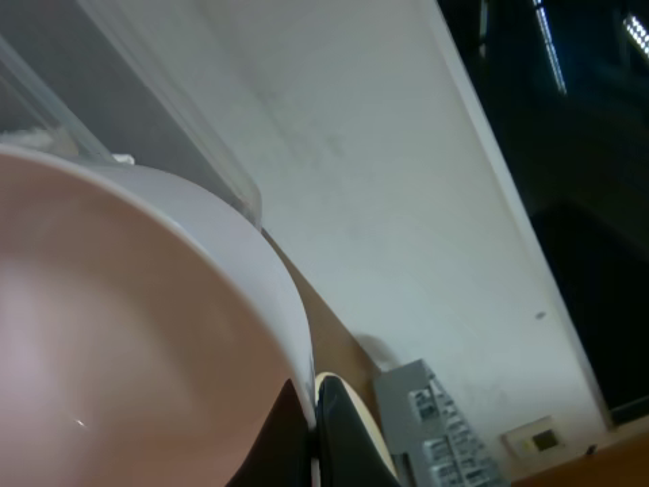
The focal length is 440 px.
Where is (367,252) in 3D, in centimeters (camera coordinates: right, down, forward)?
(7.1, 1.5, 74.3)

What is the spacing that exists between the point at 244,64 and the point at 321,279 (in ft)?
1.202

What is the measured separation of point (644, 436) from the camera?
1103 mm

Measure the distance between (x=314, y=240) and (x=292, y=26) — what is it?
1.042ft

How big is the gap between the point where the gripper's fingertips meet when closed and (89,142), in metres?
0.396

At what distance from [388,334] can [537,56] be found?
1.726ft

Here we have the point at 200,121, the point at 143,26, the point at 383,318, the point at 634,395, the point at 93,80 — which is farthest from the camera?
the point at 634,395

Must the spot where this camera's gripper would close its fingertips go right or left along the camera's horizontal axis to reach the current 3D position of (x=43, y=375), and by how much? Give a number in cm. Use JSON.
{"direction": "left", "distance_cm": 8.0}

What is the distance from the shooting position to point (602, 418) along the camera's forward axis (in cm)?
106.6

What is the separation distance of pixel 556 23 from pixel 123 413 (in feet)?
2.351

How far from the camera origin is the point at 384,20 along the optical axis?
57.3 cm

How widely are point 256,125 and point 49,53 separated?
278 millimetres

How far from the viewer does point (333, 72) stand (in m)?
0.595

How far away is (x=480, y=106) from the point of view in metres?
0.655

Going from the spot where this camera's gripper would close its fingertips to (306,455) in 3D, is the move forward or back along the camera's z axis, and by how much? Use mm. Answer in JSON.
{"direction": "back", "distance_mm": 29}

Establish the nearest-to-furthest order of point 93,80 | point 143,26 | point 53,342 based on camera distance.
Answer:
1. point 53,342
2. point 93,80
3. point 143,26

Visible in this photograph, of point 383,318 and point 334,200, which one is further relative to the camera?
point 383,318

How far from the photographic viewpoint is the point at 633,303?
902mm

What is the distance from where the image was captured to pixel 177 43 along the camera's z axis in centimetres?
56.0

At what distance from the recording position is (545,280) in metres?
0.826

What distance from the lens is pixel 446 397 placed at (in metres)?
0.832

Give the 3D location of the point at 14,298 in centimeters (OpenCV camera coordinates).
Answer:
(-8.7, 1.5, 12.0)

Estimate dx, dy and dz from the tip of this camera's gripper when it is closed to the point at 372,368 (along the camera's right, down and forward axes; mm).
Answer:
(96, 210, 762)

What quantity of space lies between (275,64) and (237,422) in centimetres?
54.1

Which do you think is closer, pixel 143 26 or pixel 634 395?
pixel 143 26

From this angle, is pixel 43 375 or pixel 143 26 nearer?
pixel 43 375

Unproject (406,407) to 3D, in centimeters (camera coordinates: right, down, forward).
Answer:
(13.8, 27.7, 74.0)
